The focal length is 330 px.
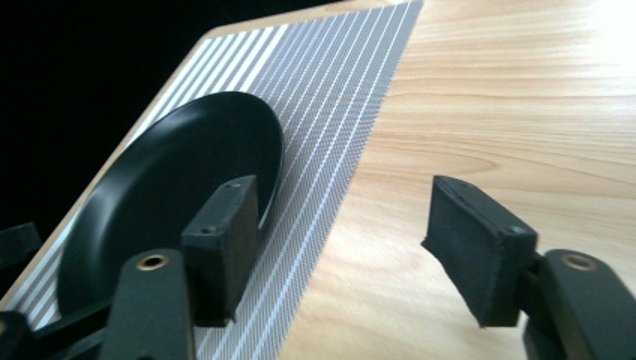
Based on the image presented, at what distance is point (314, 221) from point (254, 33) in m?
0.278

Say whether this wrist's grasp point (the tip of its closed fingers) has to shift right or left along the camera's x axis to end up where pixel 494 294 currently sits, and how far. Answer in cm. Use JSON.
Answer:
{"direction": "right", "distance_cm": 3.1}

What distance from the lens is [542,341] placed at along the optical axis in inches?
2.48

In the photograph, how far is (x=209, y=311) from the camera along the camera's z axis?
7.3 centimetres

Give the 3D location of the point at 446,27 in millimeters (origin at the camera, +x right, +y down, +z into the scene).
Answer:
(97, -115, 245)

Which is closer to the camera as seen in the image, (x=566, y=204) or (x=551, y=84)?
(x=566, y=204)

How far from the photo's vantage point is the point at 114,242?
0.895 ft

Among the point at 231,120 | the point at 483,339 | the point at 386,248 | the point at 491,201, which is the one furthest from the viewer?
the point at 231,120

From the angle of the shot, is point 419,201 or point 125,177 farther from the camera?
point 125,177

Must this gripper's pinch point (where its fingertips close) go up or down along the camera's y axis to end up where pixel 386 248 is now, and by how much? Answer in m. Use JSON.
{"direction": "down", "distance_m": 0.030}

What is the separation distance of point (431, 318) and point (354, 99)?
161mm

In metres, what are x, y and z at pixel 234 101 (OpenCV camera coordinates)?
(-0.072, -0.068, 0.283)

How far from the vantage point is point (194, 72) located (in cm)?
40.3

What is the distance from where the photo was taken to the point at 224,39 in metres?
0.415

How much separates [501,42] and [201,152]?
246 millimetres

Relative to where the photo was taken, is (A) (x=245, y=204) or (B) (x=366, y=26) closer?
(A) (x=245, y=204)

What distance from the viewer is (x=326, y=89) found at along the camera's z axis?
270mm

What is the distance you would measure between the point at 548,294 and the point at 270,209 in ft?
0.579

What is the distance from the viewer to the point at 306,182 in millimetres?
225

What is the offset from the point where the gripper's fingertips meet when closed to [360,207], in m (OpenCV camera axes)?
(0.017, 0.010, 0.083)

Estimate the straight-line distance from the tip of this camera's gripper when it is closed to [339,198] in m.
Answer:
0.094

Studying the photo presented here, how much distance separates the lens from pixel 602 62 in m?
0.176

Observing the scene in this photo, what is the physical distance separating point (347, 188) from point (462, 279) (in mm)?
125

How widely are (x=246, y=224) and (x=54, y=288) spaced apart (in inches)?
12.38

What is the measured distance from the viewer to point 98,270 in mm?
257

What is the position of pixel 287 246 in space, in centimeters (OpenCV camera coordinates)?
(-1.9, 4.2, 20.4)

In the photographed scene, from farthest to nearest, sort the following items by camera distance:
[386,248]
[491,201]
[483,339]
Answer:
1. [386,248]
2. [483,339]
3. [491,201]
